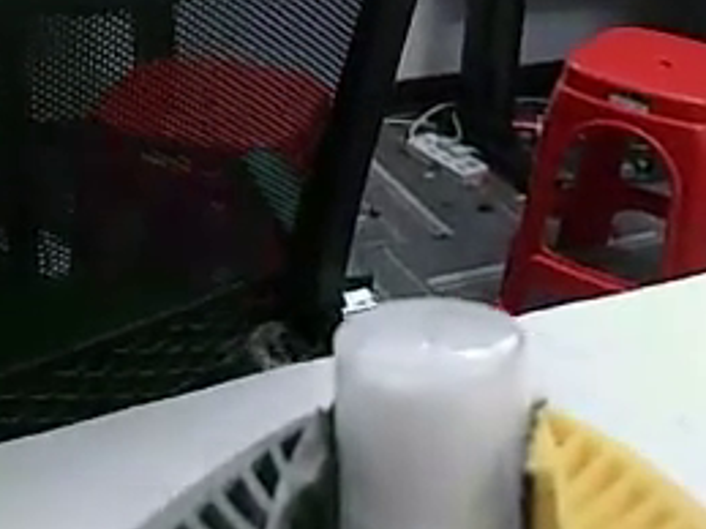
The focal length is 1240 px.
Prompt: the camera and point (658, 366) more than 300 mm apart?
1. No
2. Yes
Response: 2

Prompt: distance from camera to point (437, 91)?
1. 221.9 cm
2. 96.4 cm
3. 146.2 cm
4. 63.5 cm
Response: 1

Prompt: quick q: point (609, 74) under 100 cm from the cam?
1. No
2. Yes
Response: 1

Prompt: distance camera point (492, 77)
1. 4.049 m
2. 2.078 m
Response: 2

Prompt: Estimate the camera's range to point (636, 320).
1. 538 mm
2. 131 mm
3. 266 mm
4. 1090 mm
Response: 1

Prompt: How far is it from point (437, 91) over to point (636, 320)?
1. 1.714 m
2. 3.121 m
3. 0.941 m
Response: 1

